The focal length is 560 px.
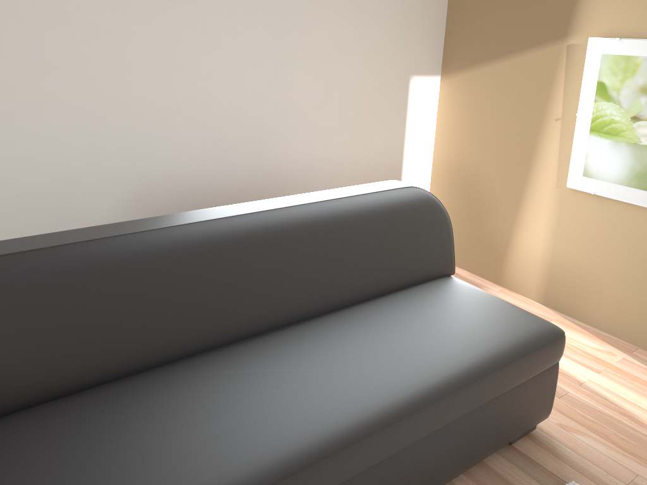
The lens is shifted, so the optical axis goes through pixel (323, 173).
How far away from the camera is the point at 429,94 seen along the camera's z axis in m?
3.75

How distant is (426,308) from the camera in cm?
219

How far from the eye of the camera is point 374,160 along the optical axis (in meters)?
3.58

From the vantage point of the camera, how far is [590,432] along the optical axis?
7.36 ft

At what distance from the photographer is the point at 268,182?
123 inches

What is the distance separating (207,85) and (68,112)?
0.66 m

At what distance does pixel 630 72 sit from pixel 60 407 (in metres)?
2.81

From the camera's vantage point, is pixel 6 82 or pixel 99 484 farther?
pixel 6 82

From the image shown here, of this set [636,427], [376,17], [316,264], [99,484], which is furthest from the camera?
[376,17]

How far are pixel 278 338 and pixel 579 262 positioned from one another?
78.4 inches

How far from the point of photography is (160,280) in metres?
1.78

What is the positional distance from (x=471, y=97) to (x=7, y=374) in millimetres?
2955

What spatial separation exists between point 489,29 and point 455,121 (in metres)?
0.63

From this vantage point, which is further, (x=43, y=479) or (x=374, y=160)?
(x=374, y=160)

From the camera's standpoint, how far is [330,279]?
7.01 ft

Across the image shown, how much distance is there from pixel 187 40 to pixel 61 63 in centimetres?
58

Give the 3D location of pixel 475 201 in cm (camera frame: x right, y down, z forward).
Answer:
(100, 18, 366)

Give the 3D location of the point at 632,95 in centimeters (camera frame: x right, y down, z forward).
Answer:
(154, -39, 277)

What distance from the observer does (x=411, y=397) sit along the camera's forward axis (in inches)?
65.1

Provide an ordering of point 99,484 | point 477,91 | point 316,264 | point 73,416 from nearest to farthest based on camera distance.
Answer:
point 99,484, point 73,416, point 316,264, point 477,91

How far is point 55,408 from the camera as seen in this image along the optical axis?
4.97ft

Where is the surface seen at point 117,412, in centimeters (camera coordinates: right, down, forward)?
(-56, 65, 151)

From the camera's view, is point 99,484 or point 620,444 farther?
point 620,444
